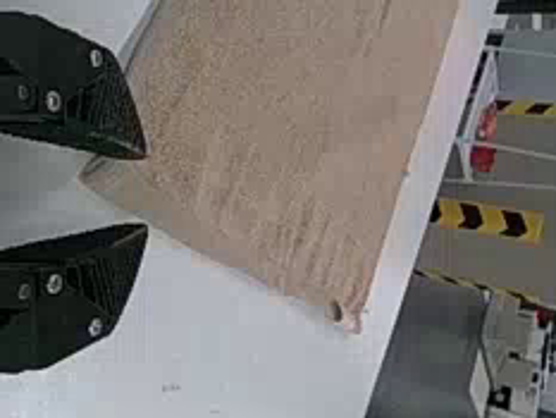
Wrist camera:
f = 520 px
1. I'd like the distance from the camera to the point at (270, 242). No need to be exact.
I'd say 34 centimeters.
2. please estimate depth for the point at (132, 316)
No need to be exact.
25 centimeters or so.
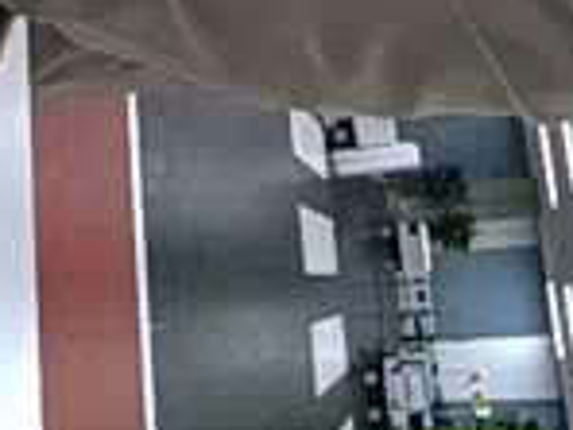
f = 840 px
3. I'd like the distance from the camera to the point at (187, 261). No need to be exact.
I'd say 389 centimeters.
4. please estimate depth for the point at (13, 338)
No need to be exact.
54 centimeters or so.
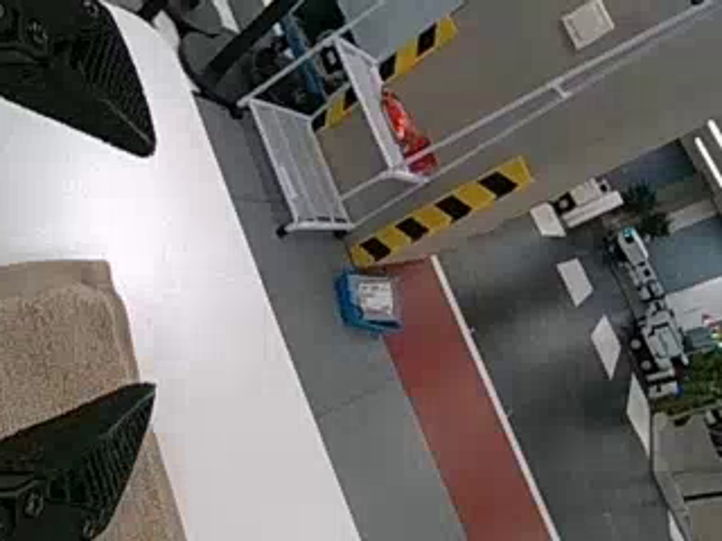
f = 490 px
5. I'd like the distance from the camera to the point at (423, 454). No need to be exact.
I'd say 198 centimeters.
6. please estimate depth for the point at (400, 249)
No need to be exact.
208 centimeters or so.
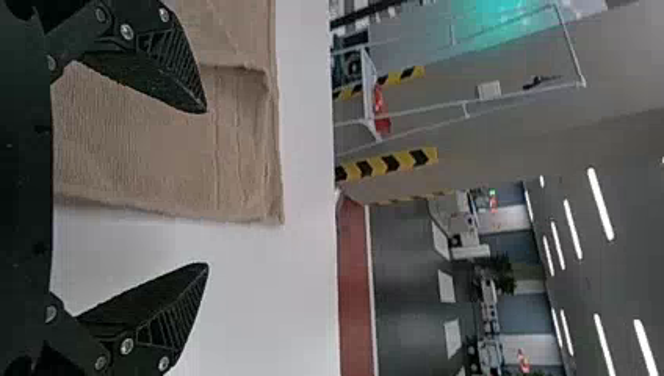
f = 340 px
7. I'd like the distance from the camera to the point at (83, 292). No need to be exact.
I'd say 20 centimeters.
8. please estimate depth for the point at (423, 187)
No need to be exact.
263 centimeters or so.
